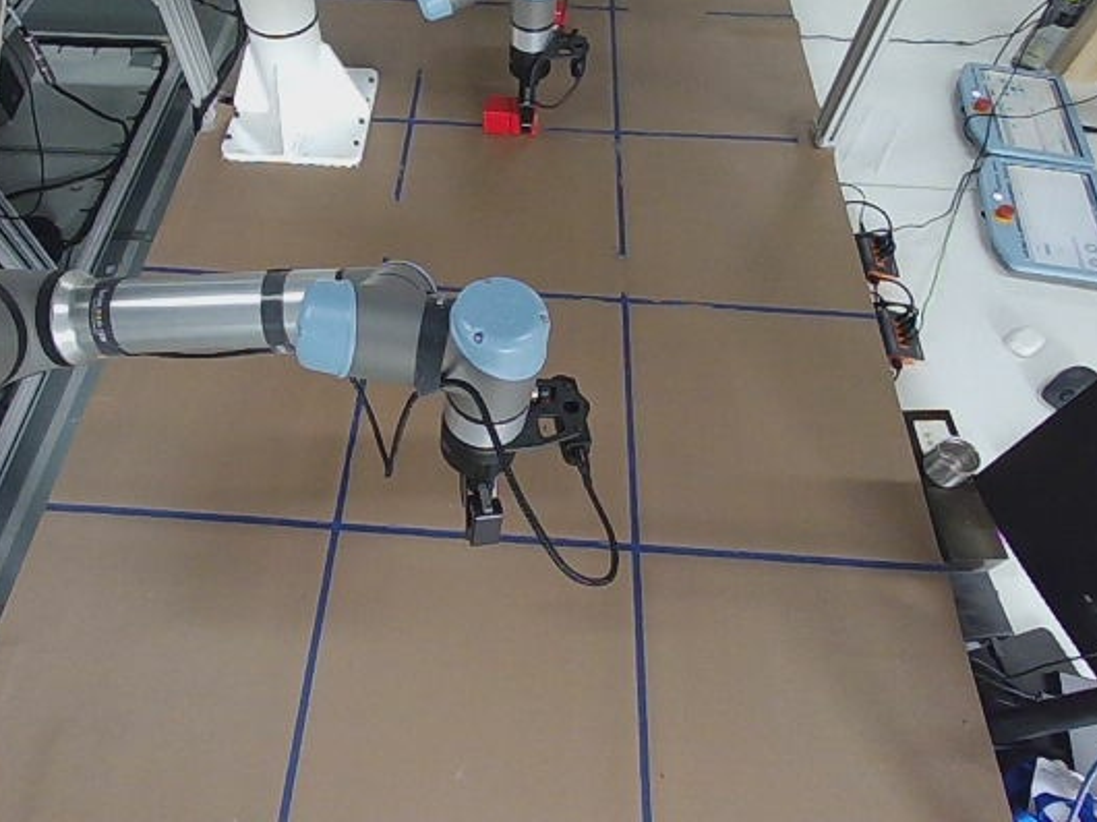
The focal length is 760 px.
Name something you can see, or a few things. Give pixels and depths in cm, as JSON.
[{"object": "black monitor", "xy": [1071, 493], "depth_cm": 85.5}, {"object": "metal cup", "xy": [949, 462], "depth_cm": 108.7}]
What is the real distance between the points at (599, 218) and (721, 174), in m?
0.257
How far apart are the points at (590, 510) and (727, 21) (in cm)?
116.4
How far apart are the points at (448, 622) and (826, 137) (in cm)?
108.8
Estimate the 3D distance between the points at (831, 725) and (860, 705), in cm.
4.5
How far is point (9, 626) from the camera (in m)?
0.951
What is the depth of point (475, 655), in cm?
93.3
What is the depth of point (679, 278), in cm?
126.6
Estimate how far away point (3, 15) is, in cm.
58.1
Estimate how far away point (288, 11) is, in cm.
124.2
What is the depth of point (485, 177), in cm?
139.6
